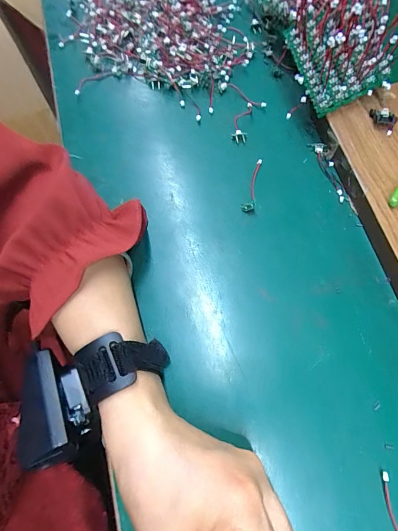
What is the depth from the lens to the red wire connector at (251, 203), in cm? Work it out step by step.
Edges: (259, 158), (250, 213)
Real size parallel to the image plane ≈ 5.5 cm
Apparent size = √((259 - 250)² + (213 - 158)²) = 56 px
Focal length ≈ 330 px
Depth = focal length · real size / apparent size = 330 · 5.5 / 56 = 32.4 cm
